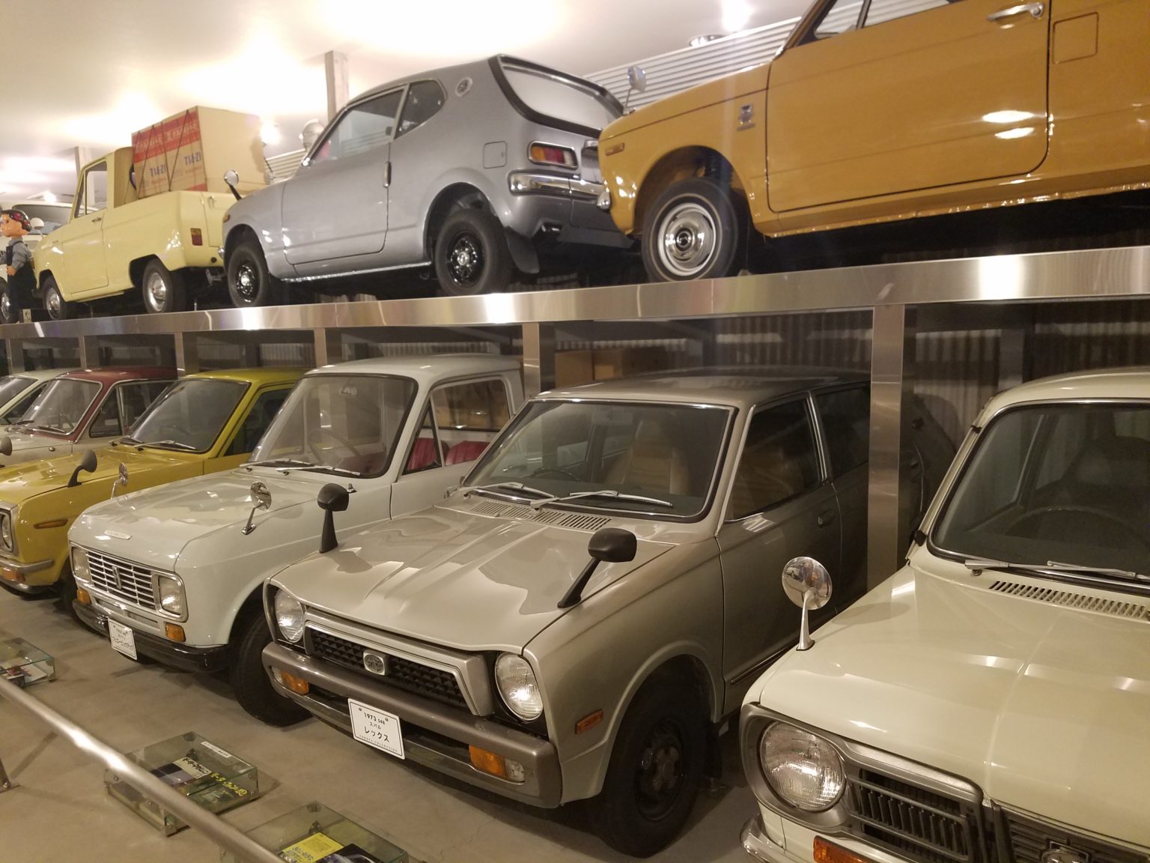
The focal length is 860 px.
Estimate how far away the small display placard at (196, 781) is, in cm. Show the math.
Opposite edges: (104, 777), (260, 794)
Real size ~ 50.1 cm
Apparent size = sqrt((260 - 104)**2 + (794 - 777)**2) = 157 px
Distance = focal length * real size / apparent size = 860 * 50.1 / 157 = 274.4 cm
